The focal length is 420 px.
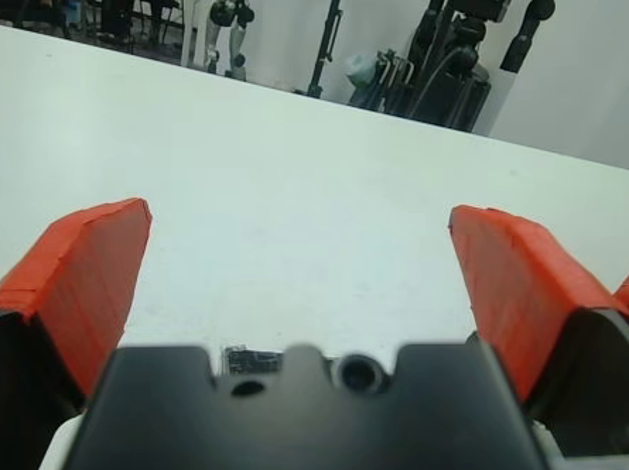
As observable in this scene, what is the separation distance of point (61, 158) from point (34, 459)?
34.6 centimetres

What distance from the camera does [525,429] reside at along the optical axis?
4.9 cm

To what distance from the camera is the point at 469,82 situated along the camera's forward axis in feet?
5.613

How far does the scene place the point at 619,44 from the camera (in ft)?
7.303

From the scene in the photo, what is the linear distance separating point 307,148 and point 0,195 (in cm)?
34.1

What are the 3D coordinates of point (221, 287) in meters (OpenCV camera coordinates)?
(-0.062, 0.035, 0.278)

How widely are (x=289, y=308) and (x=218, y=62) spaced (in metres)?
2.055

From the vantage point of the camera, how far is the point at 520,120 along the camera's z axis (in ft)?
7.965

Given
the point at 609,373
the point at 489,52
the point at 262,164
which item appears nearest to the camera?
the point at 609,373

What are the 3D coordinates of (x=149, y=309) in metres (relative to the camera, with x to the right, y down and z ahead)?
(-0.096, 0.043, 0.243)

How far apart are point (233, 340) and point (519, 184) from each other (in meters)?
0.577

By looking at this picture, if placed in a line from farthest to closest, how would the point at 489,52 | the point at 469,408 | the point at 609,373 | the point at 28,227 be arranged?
the point at 489,52, the point at 28,227, the point at 609,373, the point at 469,408

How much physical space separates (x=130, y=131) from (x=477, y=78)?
164.2cm

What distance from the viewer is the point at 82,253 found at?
0.293 feet

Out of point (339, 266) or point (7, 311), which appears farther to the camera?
point (339, 266)

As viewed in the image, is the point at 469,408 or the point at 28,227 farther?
the point at 28,227

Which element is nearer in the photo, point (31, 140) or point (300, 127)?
point (31, 140)

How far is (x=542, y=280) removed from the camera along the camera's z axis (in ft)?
0.286

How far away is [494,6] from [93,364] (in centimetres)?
173.4

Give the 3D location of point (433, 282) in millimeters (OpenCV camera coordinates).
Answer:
(99, 40, 357)

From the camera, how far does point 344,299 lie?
302 millimetres

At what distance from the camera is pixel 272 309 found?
0.894ft

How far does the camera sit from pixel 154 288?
259 millimetres
